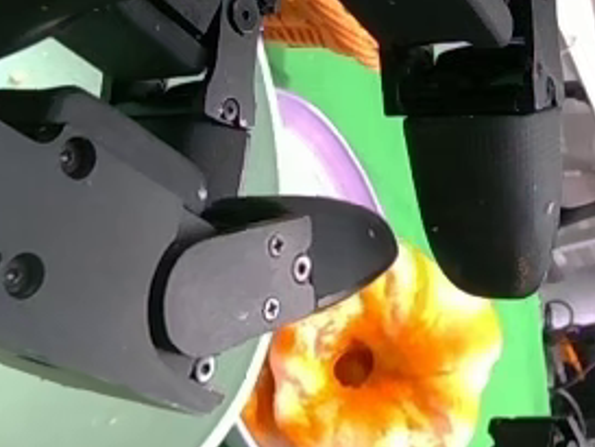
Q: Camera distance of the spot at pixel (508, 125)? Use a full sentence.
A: From where the picture was taken, the spot at pixel (508, 125) is about 12.8 centimetres away.
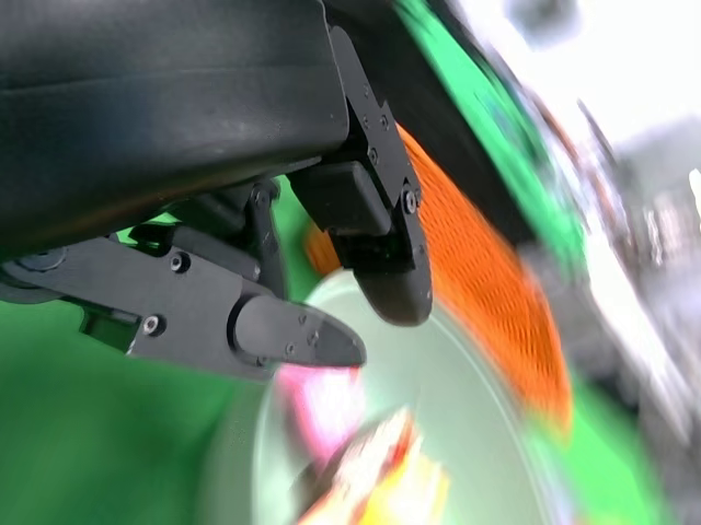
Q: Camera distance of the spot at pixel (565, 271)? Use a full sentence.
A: From where the picture was taken, the spot at pixel (565, 271) is about 98.4 centimetres away.
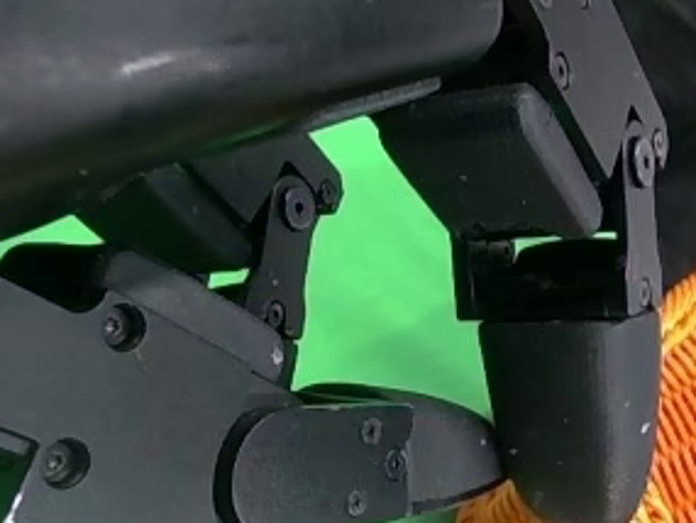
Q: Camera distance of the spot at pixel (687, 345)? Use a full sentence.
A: From where the picture was taken, the spot at pixel (687, 345) is about 41.9 centimetres away.
